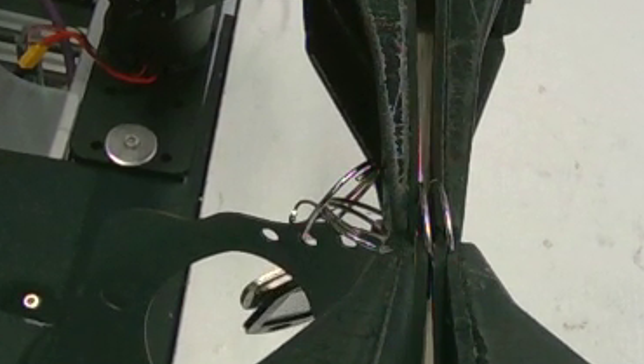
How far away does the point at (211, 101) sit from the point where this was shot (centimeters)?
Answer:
The point at (211, 101) sits about 51.6 centimeters away.
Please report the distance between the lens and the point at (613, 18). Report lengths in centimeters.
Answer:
65.0 centimeters or so.
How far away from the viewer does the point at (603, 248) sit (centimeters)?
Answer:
Approximately 53.6 centimeters.
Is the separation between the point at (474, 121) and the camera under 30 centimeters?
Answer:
Yep.
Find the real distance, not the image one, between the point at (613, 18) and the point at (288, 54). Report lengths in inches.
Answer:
Estimated: 12.1 inches.
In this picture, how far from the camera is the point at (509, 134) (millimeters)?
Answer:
The point at (509, 134) sits about 563 millimeters away.
